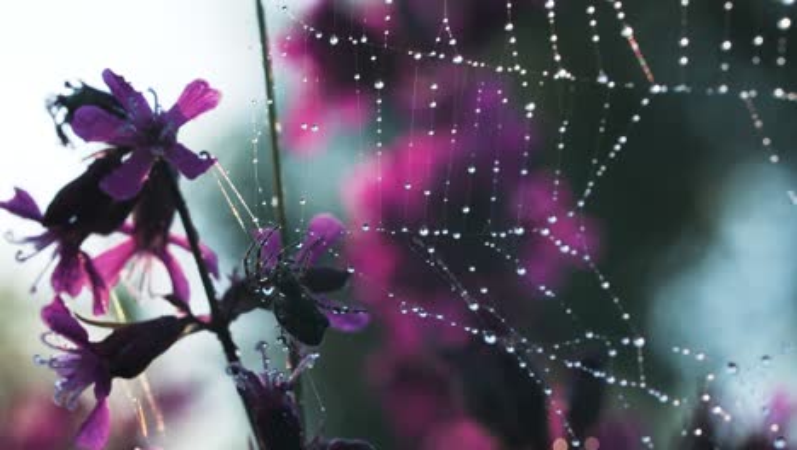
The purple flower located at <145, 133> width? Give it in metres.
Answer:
0.019 m
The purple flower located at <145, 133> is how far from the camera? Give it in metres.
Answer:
0.291 m
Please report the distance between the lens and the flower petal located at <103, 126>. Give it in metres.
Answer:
0.285 m
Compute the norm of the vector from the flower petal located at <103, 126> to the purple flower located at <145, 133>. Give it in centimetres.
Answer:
0.7 cm
